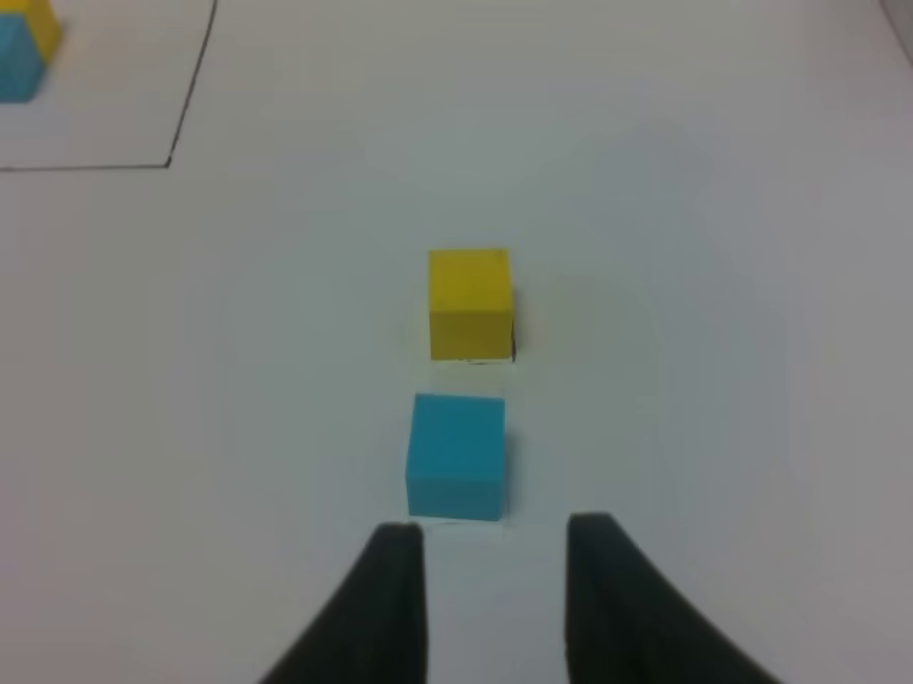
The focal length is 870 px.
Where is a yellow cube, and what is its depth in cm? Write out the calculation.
Location: (471, 302)
Endpoints: (471, 250), (471, 359)
Size in pixels = 359 - 250 = 109 px
Real size ≈ 5.6 cm
Depth = focal length * real size / size in pixels = 870 * 5.6 / 109 = 44.7 cm
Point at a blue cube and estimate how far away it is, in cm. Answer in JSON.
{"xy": [457, 455], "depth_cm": 36.7}
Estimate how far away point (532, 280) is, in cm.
48.4
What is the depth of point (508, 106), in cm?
58.1
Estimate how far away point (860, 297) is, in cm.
47.9
